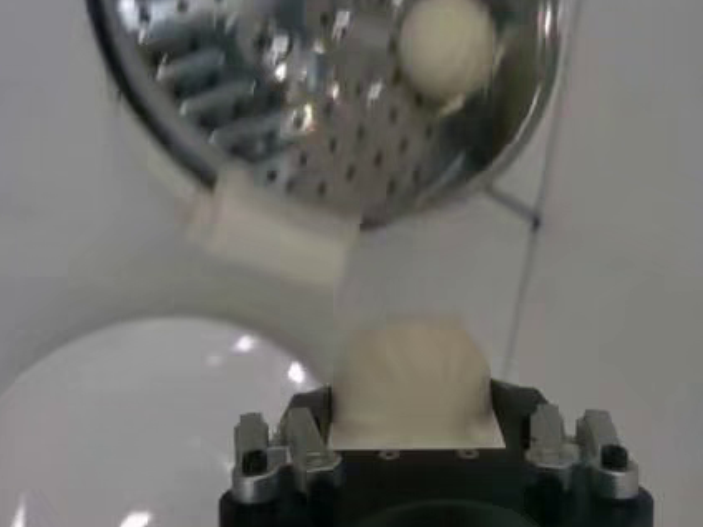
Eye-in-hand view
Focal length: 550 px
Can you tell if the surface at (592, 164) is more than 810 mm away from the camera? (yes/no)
No

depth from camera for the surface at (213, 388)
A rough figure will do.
474 mm

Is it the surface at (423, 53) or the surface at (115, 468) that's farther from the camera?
The surface at (115, 468)

